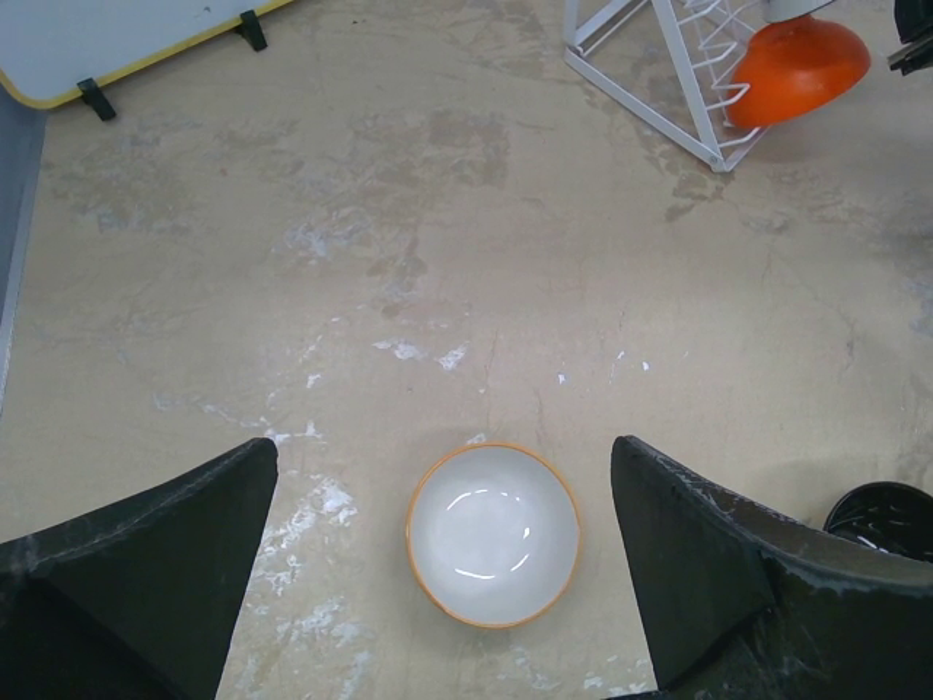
### I'm curious how wide the cream-white bowl at (x=493, y=518) is. Reply in plain English.
The physical width of the cream-white bowl at (x=493, y=518) comes out to 11.2 cm.

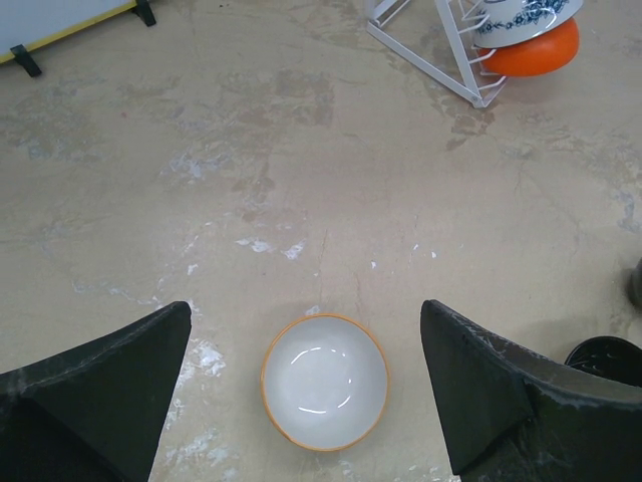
### I'm curious how wide the orange bowl at (x=547, y=52) is. Reply in plain English.
The physical width of the orange bowl at (x=547, y=52) comes out to 4.2 cm.

